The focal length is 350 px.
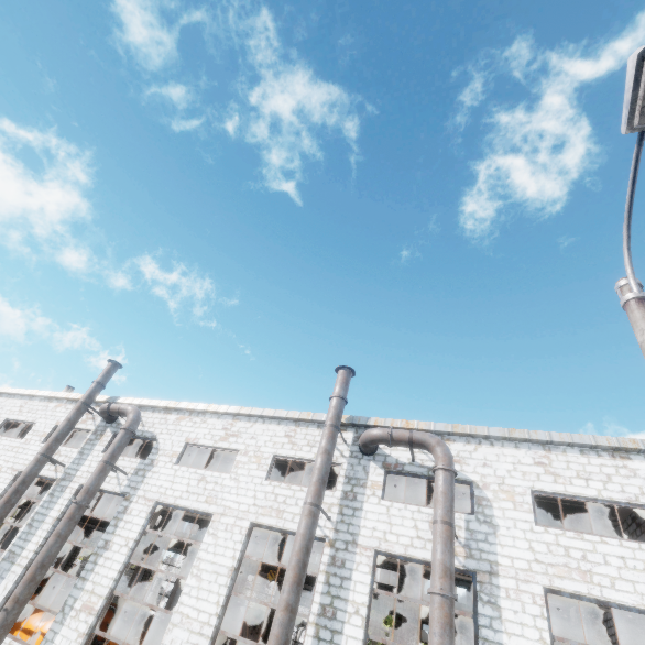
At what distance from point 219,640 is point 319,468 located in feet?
78.1

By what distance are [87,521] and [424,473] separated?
3739cm

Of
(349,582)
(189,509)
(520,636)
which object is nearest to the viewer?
(520,636)

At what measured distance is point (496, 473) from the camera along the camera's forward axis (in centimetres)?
1135

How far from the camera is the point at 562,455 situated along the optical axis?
36.9ft

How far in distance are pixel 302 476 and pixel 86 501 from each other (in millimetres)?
9610

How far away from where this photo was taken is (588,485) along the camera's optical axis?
10458 mm

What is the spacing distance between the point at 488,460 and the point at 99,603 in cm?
1418

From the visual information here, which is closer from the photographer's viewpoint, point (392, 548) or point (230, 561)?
point (392, 548)

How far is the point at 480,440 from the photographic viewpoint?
12244 millimetres

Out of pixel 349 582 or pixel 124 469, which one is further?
pixel 124 469

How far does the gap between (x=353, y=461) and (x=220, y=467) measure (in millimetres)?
13643

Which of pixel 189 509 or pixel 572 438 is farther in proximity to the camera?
pixel 189 509

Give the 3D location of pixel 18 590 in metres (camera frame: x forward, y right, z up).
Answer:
(11.49, -10.34, -9.17)

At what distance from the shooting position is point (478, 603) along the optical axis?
30.2ft

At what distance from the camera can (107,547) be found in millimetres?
13064

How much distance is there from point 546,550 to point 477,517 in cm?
182

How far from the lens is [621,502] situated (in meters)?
10.0

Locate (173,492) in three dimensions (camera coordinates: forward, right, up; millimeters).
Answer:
(13993, -6077, -7006)

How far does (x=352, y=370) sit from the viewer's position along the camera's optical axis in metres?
14.6

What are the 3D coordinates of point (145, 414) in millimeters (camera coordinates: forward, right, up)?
(17558, -8963, -4768)

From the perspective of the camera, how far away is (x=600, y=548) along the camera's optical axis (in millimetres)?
9367

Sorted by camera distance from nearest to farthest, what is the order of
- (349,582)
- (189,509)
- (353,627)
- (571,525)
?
(353,627) < (349,582) < (189,509) < (571,525)
